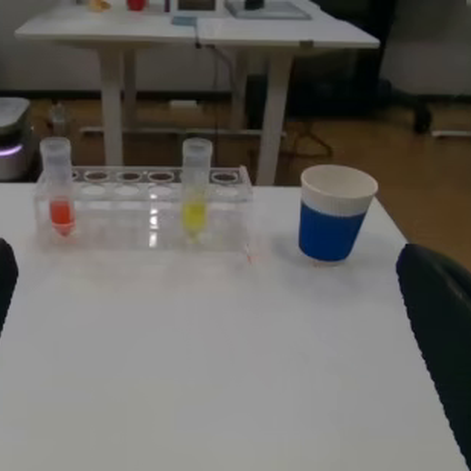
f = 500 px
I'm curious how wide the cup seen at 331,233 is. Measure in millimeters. 64 mm.
